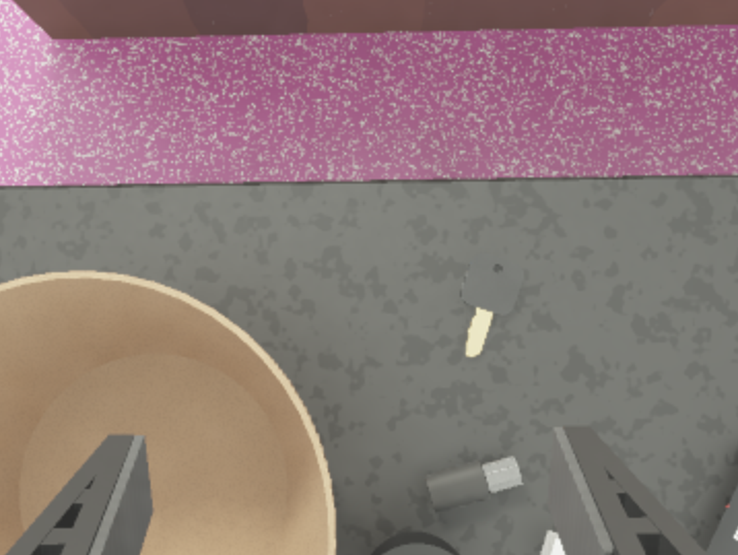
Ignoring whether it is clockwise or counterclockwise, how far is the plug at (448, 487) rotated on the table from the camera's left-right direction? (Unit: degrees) 16°.
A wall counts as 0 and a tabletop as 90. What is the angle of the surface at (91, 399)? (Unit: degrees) 90°.
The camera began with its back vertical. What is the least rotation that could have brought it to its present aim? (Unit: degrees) 85°.
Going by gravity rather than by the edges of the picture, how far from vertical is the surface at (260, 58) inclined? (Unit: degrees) 90°.
